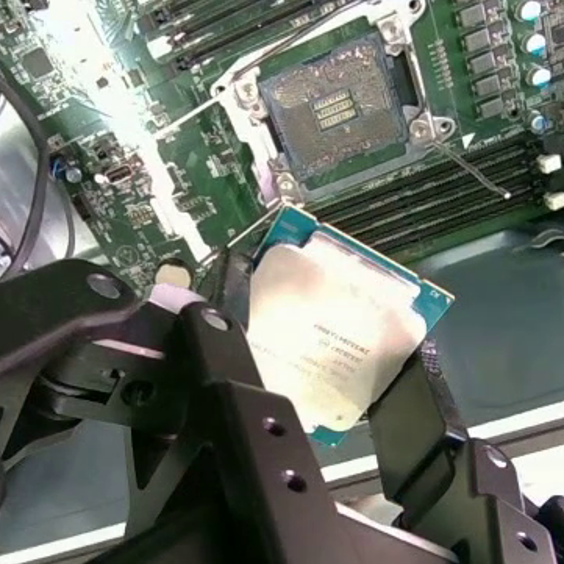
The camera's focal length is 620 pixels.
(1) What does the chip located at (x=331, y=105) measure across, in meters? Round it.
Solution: 0.06 m
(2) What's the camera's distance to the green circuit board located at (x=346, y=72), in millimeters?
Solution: 284 mm
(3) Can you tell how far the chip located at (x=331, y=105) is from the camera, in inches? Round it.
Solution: 12 in
